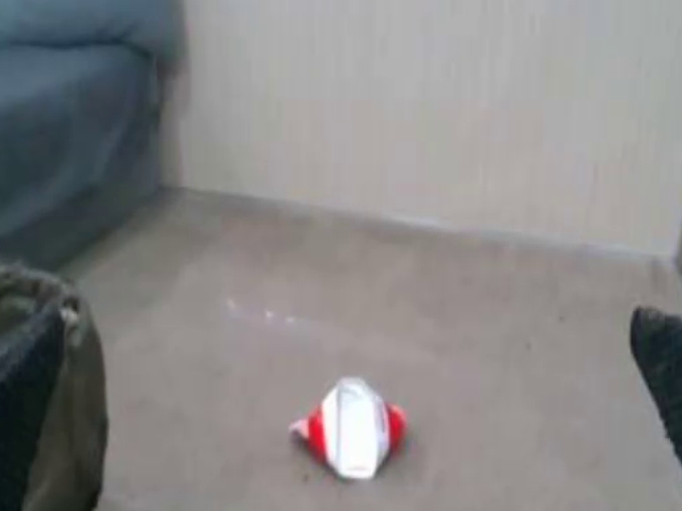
How far from the camera would you say the trash bin located at x=66, y=481 is? (in m)
Estimated at 0.54 m.
what is distance of point x=603, y=40 to the camera
(in m)
I'd say 1.32 m.
What is the Euclidean distance between the trash bin located at x=66, y=481 and point x=494, y=115? (in m)
roughly 1.10 m
Quick one: the crushed red-and-white cup located at x=347, y=429 nearer the lens than point x=596, y=143?
Yes
Where along the depth axis is point x=243, y=205, counting from the camera? (in m)
1.59 m.
Out of point x=552, y=385 and point x=664, y=268, which one is the farther away?
Point x=664, y=268 is further away.
